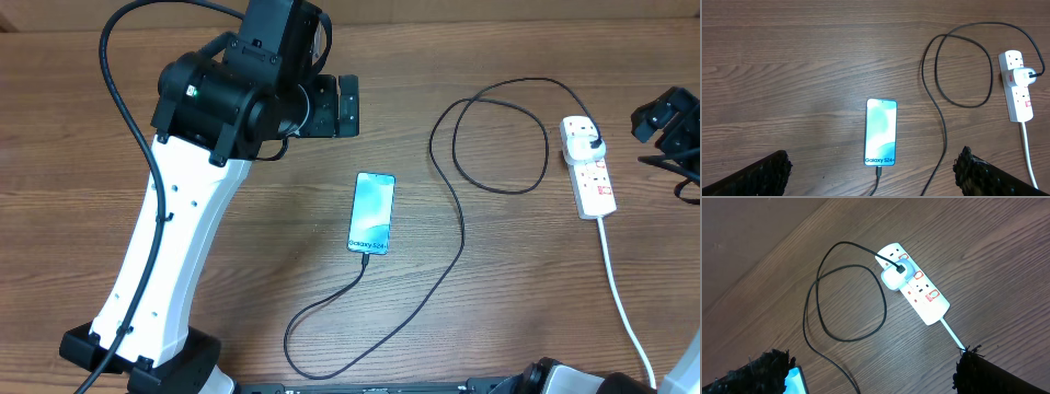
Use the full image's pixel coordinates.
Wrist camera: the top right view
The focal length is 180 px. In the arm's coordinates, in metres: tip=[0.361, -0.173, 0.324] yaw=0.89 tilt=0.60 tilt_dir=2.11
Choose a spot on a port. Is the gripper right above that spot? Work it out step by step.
Port: pixel (880, 165)
Going straight down, the gripper lands at: (843, 126)
Offset right in the picture ~ 0.088 m
Offset up in the picture ~ -0.092 m
Picture right, in the arm's axes = (cos(yaw), sin(yaw)) = (cos(0.89), sin(0.89)) = (0.629, 0.777)
Picture up, in the arm's axes = (-sin(yaw), cos(yaw)) = (-0.777, 0.629)
Move = offset right * picture right + offset up * picture up = 0.088 * (0.629, 0.777) + (-0.092) * (-0.777, 0.629) = (0.127, 0.011) m
Goal = tip + move = (0.361, -0.173) + (0.127, 0.011) = (0.488, -0.162) m
Distance to move = sqrt(0.127**2 + 0.011**2) = 0.127 m
Lined up (within 0.02 m)? 0.127 >= 0.02, so no
